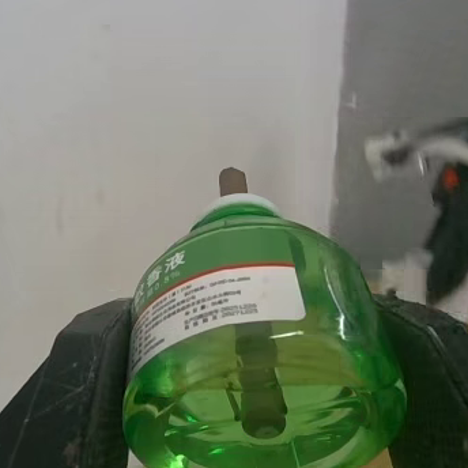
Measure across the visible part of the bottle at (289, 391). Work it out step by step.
Real size ≈ 4.6 cm
Edges: (142, 279), (373, 456)
Size in pixels = sqrt((373 - 142)^2 + (456 - 279)^2) = 291 px
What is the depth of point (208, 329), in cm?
7.0
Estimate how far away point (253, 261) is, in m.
0.077
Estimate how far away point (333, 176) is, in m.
0.641
